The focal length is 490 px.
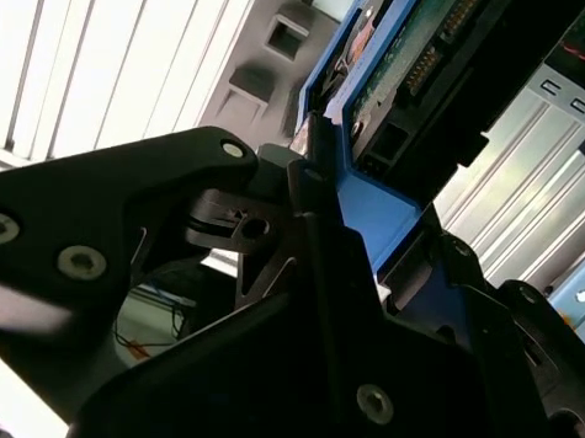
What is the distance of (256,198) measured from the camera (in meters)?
0.11

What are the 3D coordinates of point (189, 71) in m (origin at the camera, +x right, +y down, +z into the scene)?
(-0.094, -0.134, 0.446)

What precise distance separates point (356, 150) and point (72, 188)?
78mm

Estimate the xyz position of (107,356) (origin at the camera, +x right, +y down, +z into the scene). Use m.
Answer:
(-0.026, 0.020, 0.072)

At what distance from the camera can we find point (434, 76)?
0.390ft

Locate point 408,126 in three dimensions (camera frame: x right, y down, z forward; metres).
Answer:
(0.030, -0.024, 0.125)

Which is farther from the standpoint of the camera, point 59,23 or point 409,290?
point 59,23

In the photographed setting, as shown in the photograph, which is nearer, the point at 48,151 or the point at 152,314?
the point at 48,151

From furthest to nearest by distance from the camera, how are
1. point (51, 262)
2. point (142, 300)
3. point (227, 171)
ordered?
point (142, 300), point (227, 171), point (51, 262)

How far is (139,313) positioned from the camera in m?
1.52

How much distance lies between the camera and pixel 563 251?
20.56 inches

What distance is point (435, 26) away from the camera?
0.385 ft

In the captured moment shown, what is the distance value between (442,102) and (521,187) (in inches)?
16.25

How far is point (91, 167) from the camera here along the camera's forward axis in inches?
3.41

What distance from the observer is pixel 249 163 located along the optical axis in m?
0.11

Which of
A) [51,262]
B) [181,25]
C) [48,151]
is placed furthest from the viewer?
[48,151]

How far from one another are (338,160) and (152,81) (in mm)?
365

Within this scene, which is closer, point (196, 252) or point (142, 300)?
point (196, 252)

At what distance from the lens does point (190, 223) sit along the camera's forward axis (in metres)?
0.10

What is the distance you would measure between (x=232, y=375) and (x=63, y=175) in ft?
0.14

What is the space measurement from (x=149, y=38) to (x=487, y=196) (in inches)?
14.13

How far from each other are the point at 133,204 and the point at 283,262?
0.03 metres

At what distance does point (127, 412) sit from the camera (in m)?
0.06
